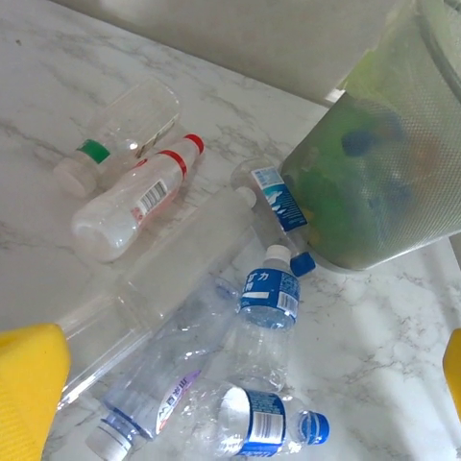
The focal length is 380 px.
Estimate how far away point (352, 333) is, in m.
0.51
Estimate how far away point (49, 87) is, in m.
0.43
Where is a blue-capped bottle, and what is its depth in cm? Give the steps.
Position in the image: (282, 225)
Opposite edges: (243, 163), (308, 272)
Size in the image = sqrt((308 - 243)^2 + (272 - 163)^2) = 127 px
Real size ≈ 16.1 cm
Distance from the camera = focal length * real size / size in the image = 380 * 16.1 / 127 = 48.2 cm
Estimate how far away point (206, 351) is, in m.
0.39
